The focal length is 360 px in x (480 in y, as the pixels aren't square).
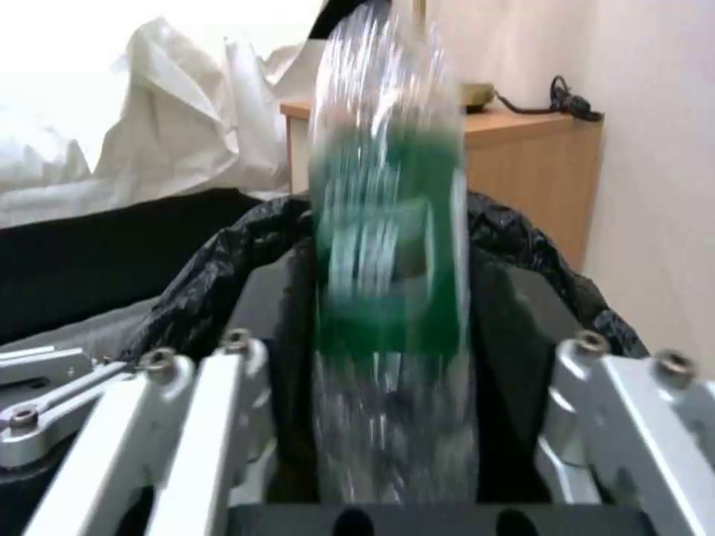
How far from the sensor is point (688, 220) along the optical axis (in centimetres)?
48.2

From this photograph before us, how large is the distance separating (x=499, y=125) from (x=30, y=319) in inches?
27.96

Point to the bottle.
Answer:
(387, 246)

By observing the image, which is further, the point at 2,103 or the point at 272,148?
the point at 272,148

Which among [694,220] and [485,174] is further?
[694,220]

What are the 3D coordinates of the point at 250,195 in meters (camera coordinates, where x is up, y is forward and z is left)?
(0.108, 0.704, 0.210)

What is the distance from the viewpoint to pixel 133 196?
1.865 ft

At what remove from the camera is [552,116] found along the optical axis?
1.553 ft

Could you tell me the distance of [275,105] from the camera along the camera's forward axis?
0.703 meters

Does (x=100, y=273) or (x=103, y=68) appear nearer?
(x=103, y=68)

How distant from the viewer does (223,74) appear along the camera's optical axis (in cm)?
57.2

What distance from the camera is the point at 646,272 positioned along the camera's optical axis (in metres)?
0.527

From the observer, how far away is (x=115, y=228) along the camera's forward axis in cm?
60.3

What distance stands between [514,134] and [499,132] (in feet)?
0.096

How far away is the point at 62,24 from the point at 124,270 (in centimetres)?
28.4

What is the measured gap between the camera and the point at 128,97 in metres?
0.466

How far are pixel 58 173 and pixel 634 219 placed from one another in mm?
834

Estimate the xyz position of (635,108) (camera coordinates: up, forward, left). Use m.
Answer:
(0.171, 0.510, -0.393)
